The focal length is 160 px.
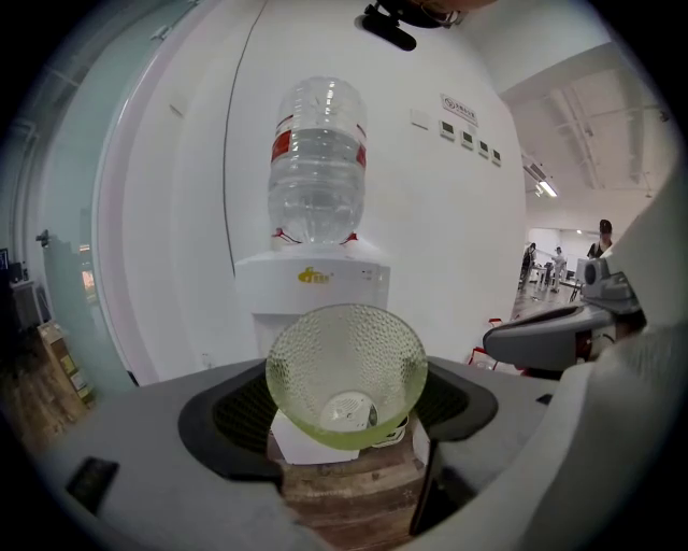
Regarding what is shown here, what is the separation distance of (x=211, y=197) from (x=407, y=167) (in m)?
0.752

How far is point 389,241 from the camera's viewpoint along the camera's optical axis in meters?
0.607

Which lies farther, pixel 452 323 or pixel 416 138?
pixel 452 323

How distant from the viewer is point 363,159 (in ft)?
1.131

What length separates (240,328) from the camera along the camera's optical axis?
0.549 metres

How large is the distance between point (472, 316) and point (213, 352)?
1.325 meters

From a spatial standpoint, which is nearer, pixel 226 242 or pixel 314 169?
pixel 314 169

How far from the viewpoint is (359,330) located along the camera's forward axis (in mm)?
101

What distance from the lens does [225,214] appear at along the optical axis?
18.30 inches

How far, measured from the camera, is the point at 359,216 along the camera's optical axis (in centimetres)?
40.7

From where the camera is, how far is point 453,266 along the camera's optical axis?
2.250 feet

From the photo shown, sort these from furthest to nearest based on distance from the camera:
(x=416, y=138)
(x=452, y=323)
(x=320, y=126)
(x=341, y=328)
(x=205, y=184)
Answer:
(x=452, y=323), (x=416, y=138), (x=205, y=184), (x=320, y=126), (x=341, y=328)

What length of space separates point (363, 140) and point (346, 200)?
180 mm

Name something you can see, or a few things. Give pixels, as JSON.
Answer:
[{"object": "glass cup", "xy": [345, 370]}]

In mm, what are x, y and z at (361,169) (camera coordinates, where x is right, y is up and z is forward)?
(39, 256, 347)

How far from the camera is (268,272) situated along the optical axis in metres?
0.274

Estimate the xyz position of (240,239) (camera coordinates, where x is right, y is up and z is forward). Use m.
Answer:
(-0.360, 0.126, 0.492)

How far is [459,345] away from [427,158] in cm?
101.2
